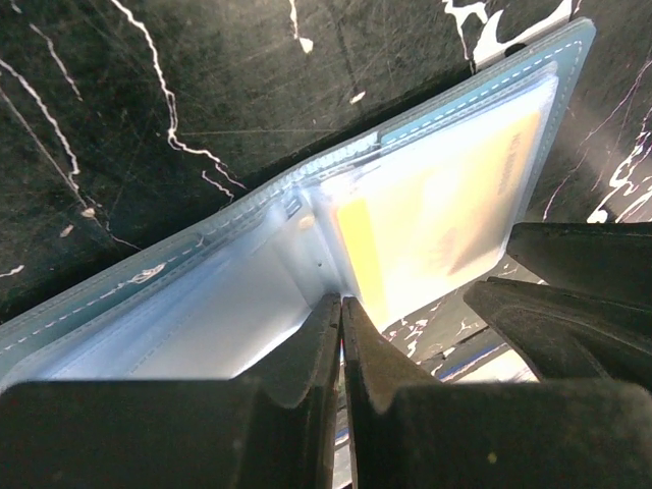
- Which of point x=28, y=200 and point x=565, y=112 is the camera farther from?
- point x=565, y=112
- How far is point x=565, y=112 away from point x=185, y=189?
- 0.114 m
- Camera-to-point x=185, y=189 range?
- 0.086 m
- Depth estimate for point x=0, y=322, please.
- 0.089 m
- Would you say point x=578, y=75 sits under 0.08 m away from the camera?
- no
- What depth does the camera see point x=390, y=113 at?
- 0.096 m
